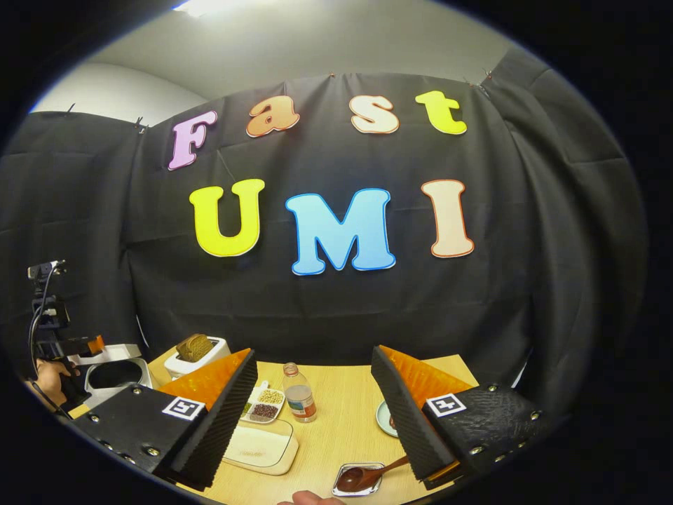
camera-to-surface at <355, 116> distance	728 mm
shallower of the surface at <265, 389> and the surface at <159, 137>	The surface at <265, 389>
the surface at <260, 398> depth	472 mm
